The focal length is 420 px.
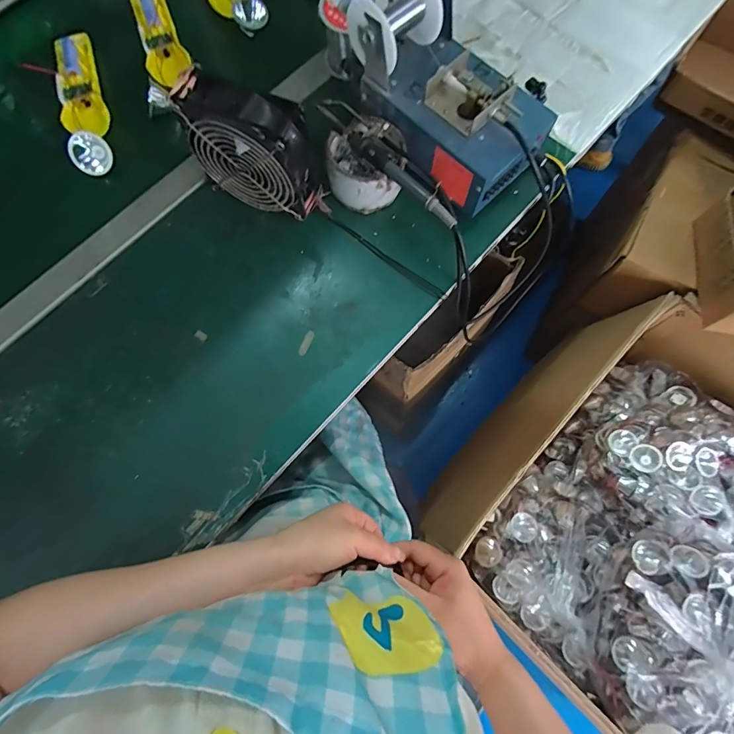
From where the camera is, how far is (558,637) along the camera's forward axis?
638mm

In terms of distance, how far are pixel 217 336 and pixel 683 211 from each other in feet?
2.58

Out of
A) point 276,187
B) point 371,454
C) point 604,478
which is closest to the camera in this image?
point 276,187

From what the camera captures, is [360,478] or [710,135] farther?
[710,135]

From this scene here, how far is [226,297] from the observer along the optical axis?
0.46 meters

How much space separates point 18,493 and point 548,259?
3.929ft

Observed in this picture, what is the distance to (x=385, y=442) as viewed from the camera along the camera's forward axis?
1097mm

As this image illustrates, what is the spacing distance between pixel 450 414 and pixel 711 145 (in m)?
0.76

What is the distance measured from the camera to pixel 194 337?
0.44m

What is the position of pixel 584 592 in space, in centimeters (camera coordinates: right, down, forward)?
(33.3, 34.5, 64.3)

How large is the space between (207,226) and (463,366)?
0.86 m

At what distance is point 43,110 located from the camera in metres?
0.57

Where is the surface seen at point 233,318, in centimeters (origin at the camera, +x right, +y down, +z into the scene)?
(-14.3, -5.2, 44.8)

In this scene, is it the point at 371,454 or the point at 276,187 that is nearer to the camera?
the point at 276,187

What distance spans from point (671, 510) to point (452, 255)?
1.807 feet

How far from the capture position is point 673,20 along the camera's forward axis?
0.55m

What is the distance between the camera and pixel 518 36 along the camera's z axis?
1.787ft

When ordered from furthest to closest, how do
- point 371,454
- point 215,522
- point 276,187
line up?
point 371,454
point 276,187
point 215,522

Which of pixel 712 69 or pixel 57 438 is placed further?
pixel 712 69

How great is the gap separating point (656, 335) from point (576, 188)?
0.75 metres

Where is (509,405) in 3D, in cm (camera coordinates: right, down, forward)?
(28.0, 7.6, 82.5)

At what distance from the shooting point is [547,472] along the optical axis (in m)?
0.80

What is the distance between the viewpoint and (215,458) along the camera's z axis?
0.41 m
